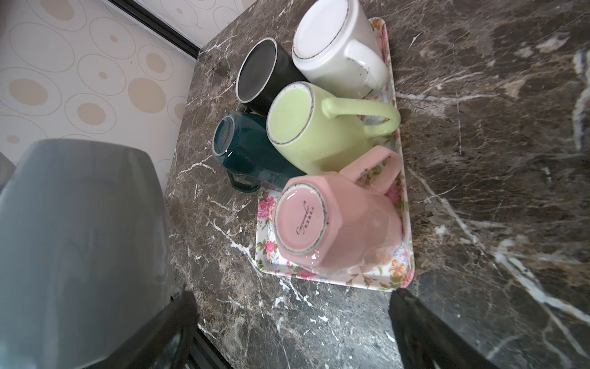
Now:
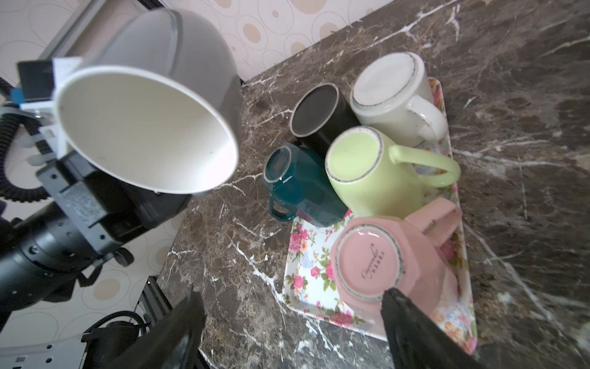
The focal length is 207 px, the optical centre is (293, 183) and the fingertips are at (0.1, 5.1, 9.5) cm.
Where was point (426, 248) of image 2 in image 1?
[354, 197]
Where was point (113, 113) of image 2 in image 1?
out of view
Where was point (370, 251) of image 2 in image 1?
[303, 208]
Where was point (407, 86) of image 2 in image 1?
[342, 30]
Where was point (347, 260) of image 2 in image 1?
[284, 220]
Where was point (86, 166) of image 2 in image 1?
out of view
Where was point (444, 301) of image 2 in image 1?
[388, 241]
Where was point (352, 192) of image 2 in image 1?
[294, 153]
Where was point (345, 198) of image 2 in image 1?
[293, 160]
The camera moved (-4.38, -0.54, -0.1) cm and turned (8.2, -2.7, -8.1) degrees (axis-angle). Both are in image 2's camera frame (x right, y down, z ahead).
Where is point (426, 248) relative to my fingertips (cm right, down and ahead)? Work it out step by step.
Match in image 1: (354, 197)
Lens distortion: small
With the camera's turn undone = (354, 197) rotated by (-8.2, 2.7, 8.1) degrees = (361, 237)
Shift in x = 361 - 426 = -65 px
Pixels from centre = 361 - 293 = 68 px
Depth = (focal length * move right - pixels from centre * move ahead) / shift = (207 * (-4.38) - 68 * (-0.1)) / (-65) = (-906.66 - (-6.8)) / (-65) = -899.86 / (-65) = 13.8 cm
Right of the camera ≈ 8.9 cm
Down from the camera ≈ 4.1 cm
Offset = (right, down, depth) - fingertips = (8.9, 4.1, 13.8) - (0.1, 5.1, 9.5) = (8.8, -1.0, 4.3) cm
Between the fingers? no
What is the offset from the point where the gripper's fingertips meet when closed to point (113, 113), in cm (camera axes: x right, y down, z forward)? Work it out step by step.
Match in image 1: out of view, so can't triangulate
Depth ≈ 11.2 cm
Right of the camera ≈ -9.8 cm
Down from the camera ≈ -3.5 cm
Offset = (right, down, depth) - fingertips = (-9.8, -3.5, 11.2) - (0.1, 5.1, 9.5) = (-9.9, -8.6, 1.7) cm
Between the fingers? no
